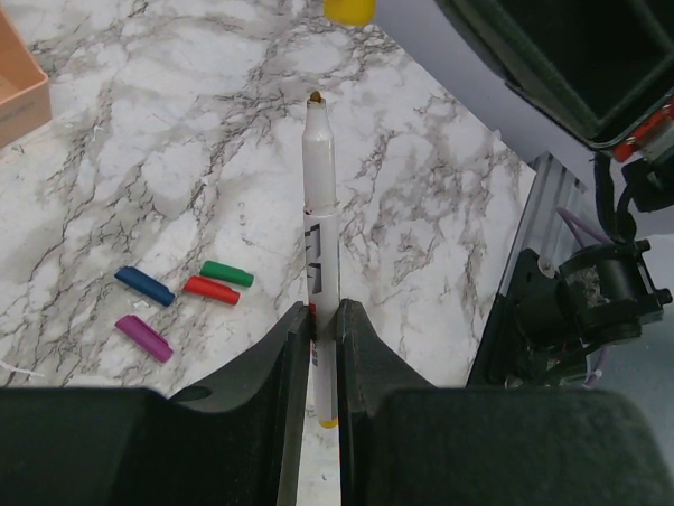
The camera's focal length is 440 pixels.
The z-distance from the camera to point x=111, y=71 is 0.38 meters.
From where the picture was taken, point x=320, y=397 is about 0.16 meters away.
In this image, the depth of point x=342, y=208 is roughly 0.44 meters.
